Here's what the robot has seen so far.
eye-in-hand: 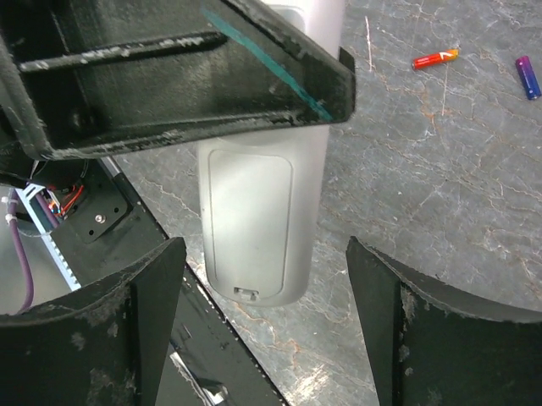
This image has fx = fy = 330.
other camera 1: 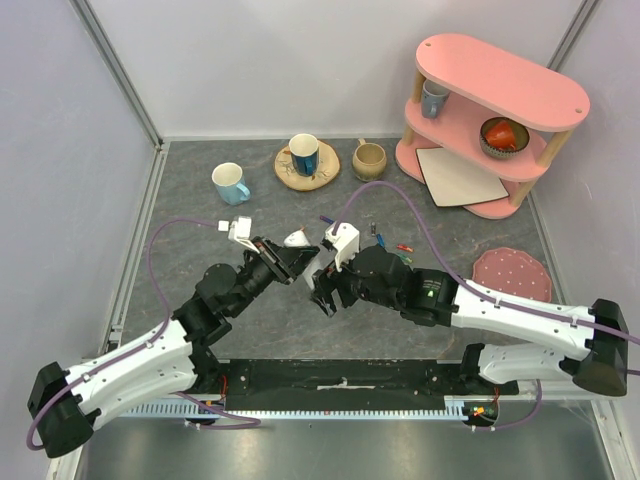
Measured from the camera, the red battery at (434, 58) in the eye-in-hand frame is 0.339 meters away.
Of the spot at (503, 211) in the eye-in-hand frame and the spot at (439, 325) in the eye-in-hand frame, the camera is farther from the spot at (503, 211) in the eye-in-hand frame.
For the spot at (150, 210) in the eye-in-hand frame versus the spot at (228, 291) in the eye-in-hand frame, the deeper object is the spot at (150, 210) in the eye-in-hand frame.
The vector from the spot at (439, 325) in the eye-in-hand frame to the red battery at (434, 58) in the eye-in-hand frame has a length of 0.349 meters.
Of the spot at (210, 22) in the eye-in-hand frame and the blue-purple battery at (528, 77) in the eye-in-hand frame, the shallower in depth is the spot at (210, 22) in the eye-in-hand frame.
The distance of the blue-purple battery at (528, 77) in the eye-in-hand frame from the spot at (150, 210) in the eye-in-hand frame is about 0.416 meters.
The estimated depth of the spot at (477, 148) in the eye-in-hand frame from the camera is 0.323 meters.
